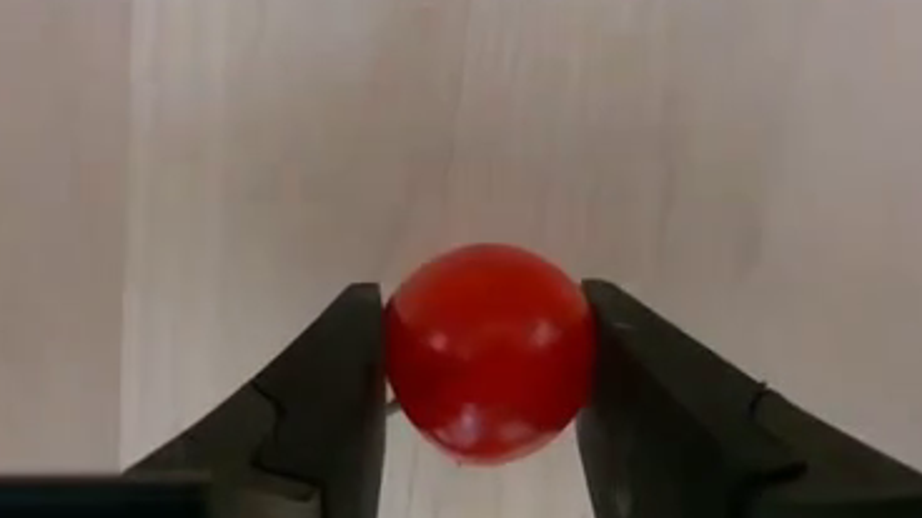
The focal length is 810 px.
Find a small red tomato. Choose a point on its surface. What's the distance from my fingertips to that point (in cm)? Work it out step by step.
Where the fingertips would meet: pixel (484, 322), depth: about 11.0 cm
Small red tomato: pixel (487, 314), depth: about 8.5 cm
Forward = object depth - fingertip depth = 8.5 - 11.0 = -2.5 cm
Right of the fingertips: about -0.2 cm
Down from the fingertips: about -0.5 cm
Straight-line distance = sqrt(forward^2 + right^2 + down^2) = sqrt((-2.5)^2 + (-0.2)^2 + (-0.5)^2) = 2.6 cm
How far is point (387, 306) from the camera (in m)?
0.093
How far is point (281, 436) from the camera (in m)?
0.065
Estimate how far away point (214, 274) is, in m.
0.115
